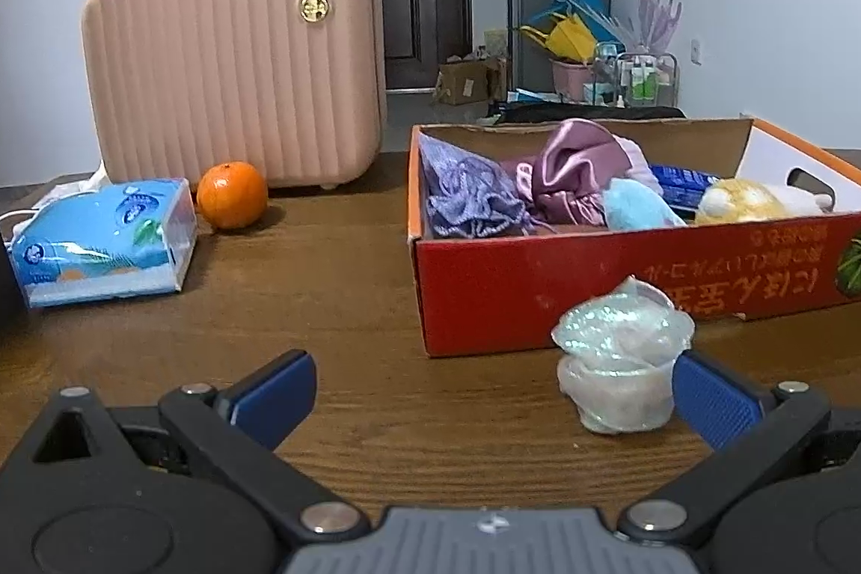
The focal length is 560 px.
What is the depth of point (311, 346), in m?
0.304
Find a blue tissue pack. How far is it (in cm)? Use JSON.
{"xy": [114, 241], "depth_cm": 32.1}
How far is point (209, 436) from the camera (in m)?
0.075
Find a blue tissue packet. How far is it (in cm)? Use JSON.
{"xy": [684, 187], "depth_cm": 44.4}
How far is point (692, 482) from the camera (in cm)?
6.7
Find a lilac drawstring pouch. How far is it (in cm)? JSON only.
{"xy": [476, 200], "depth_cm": 32.6}
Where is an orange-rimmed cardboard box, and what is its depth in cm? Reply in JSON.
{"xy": [488, 295], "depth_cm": 27.8}
